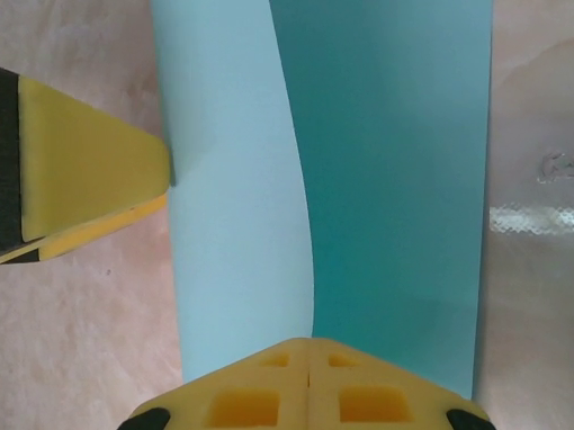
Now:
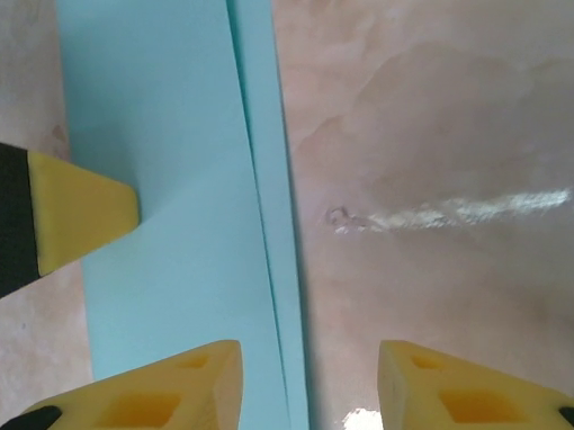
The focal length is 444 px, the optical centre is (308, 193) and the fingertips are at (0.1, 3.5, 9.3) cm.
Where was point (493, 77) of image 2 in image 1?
out of view
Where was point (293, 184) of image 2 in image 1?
[491, 126]
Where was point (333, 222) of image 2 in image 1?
[552, 172]
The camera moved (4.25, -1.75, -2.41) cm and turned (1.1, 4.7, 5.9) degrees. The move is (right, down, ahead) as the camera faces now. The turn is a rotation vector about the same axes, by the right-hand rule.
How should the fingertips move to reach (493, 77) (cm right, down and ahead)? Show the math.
In image 1: out of view, so can't triangulate
Depth ≈ 11.0 cm
Right of the camera = (x - centre x) · depth / focal length = (493 - 308) · 11.0 / 444 = 4.6 cm
Down from the camera = (y - centre y) · depth / focal length = (77 - 193) · 11.0 / 444 = -2.9 cm
From the fingertips = (right, down, depth) - fingertips = (4.6, -2.9, 11.0) - (0.1, 3.5, 9.3) = (4.5, -6.4, 1.7) cm
Between the fingers? no
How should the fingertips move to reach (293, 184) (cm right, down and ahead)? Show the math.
In image 1: (491, 126)
Lens distortion: small
Without the rotation = (491, 126) rotated by (-1.1, -4.7, -5.9) degrees = (442, 120)
Parallax in x = 442 - 293 = 149 px
Pixels from centre = 442 - 308 = 134 px
Depth = (focal length · move right - pixels from centre · move ahead) / parallax = (444 · 4.25 - 134 · (-2.41)) / 149 = (1887 - (-322.94)) / 149 = 2209.94 / 149 = 14.8 cm
Right of the camera = (x - centre x) · depth / focal length = (293 - 308) · 14.8 / 444 = -0.5 cm
Down from the camera = (y - centre y) · depth / focal length = (184 - 193) · 14.8 / 444 = -0.3 cm
From the fingertips = (right, down, depth) - fingertips = (-0.5, -0.3, 14.8) - (0.1, 3.5, 9.3) = (-0.6, -3.8, 5.5) cm
Between the fingers? no
